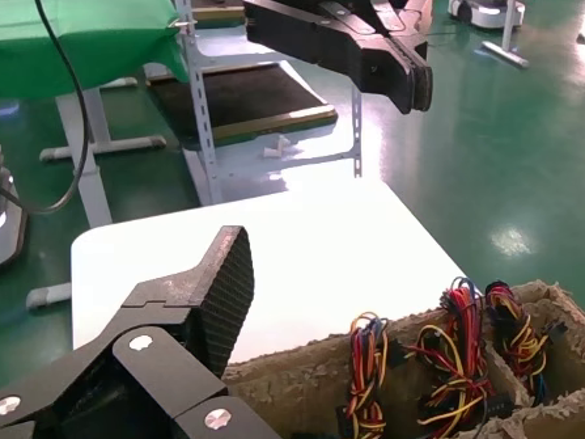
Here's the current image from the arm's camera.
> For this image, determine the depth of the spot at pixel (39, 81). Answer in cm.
142.7 cm.
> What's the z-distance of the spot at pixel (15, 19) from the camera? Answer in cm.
148.2 cm.
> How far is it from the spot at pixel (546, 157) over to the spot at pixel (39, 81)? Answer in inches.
78.2 in.
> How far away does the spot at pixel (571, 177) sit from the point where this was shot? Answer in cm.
228.8 cm.
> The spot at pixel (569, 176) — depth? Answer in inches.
90.1 in.
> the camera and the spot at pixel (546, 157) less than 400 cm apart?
Yes.
